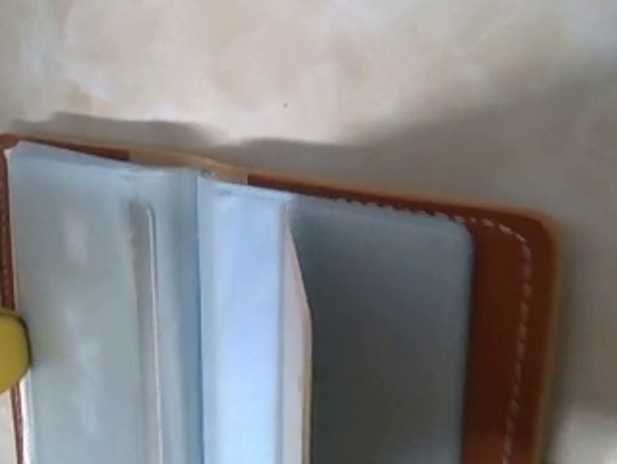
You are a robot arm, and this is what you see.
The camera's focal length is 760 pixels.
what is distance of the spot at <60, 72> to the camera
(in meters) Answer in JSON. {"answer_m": 0.189}
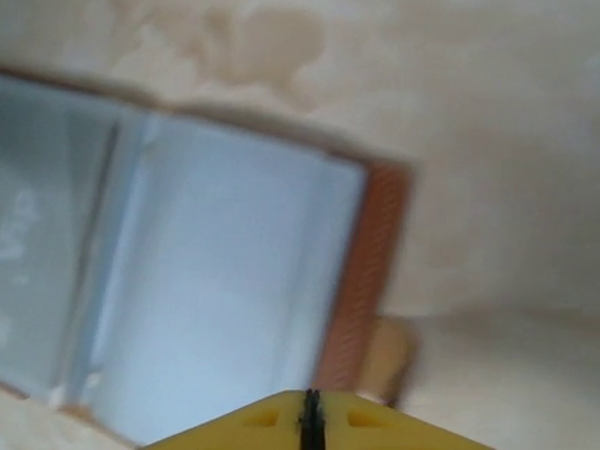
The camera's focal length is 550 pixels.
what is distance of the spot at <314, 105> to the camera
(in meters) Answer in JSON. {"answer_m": 0.158}
